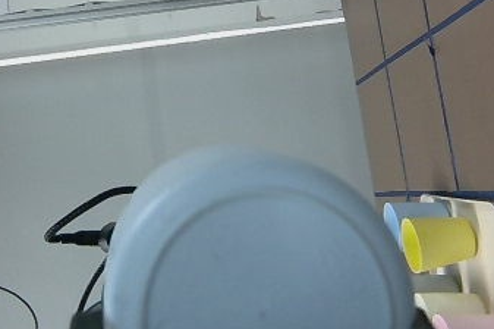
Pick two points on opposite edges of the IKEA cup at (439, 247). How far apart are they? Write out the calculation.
Physical size: about 6.5 cm
Endpoints: (439, 218), (439, 266)
Apparent size = 266 - 218 = 48 px
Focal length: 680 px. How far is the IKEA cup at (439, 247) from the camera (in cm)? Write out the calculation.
Distance = focal length * physical size / apparent size = 680 * 6.5 / 48 = 92.1 cm
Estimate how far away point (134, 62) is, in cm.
264.1
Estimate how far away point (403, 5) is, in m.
1.105
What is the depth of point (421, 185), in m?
1.135
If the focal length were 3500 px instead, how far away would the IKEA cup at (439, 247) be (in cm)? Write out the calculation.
Distance = focal length * physical size / apparent size = 3500 * 6.5 / 48 = 474.0 cm
